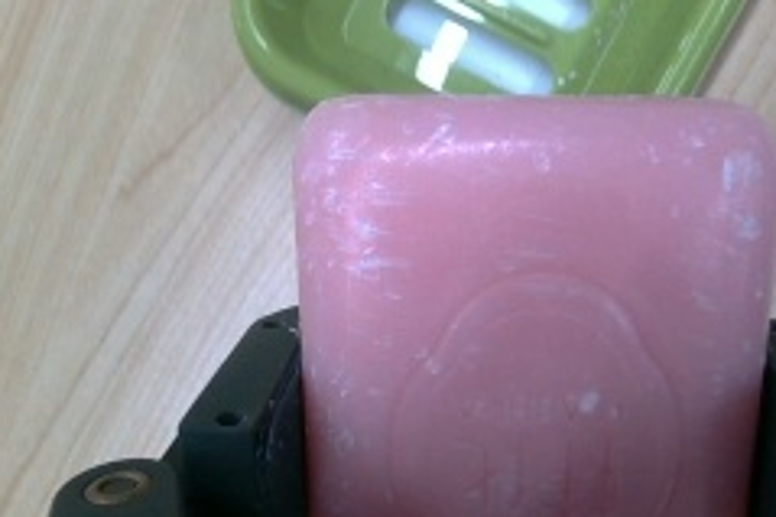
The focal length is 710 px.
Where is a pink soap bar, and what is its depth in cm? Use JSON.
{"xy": [537, 232], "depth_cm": 7.6}
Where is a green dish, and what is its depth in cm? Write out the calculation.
Position in the image: (352, 24)
Endpoints: (238, 32), (728, 32)
Size in pixels = 728 - 238 = 490 px
True size ≈ 10.9 cm
Distance from the camera = focal length × true size / size in pixels = 710 × 10.9 / 490 = 15.8 cm
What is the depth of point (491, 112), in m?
0.076
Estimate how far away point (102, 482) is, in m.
0.071
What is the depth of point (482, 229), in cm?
7.6
